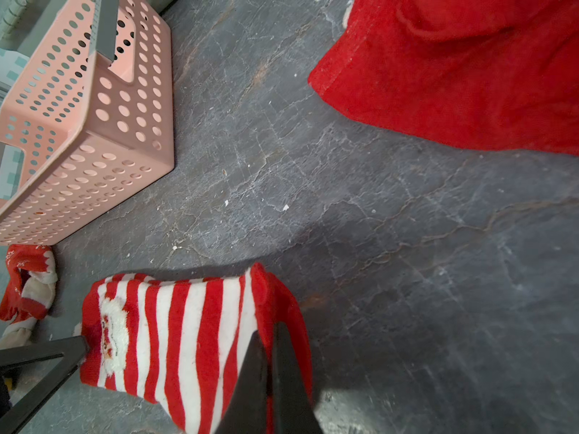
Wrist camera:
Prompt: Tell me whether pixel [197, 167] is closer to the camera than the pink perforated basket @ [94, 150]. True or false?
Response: False

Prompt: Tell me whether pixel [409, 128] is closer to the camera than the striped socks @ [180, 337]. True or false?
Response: True

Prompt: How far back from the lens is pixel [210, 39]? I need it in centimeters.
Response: 24.2 centimeters

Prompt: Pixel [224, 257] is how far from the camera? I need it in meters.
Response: 0.180 meters

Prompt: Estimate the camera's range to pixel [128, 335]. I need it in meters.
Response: 0.194 meters

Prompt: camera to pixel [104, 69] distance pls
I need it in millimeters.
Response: 173 millimeters

